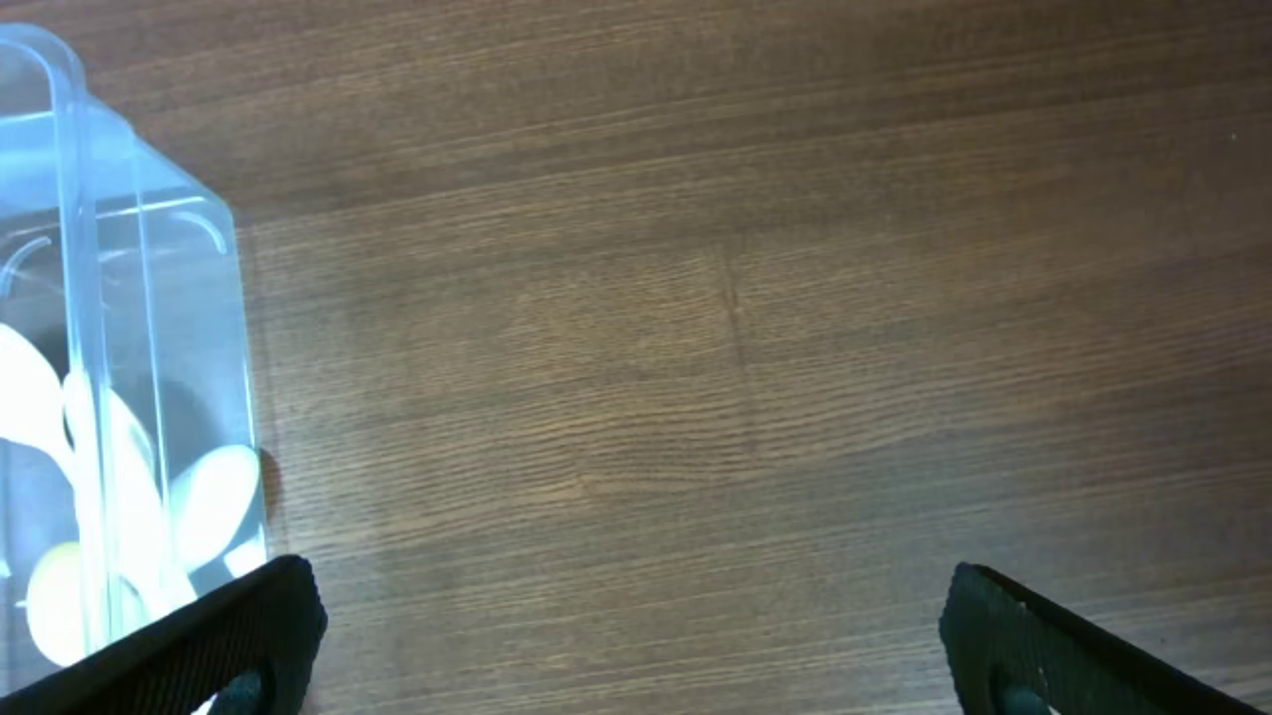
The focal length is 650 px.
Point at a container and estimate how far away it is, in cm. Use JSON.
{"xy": [122, 286], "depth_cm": 27.9}
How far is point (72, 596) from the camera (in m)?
0.243
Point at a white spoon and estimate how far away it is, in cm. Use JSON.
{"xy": [213, 487], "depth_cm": 25.4}
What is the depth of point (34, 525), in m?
0.262
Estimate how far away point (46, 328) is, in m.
0.277
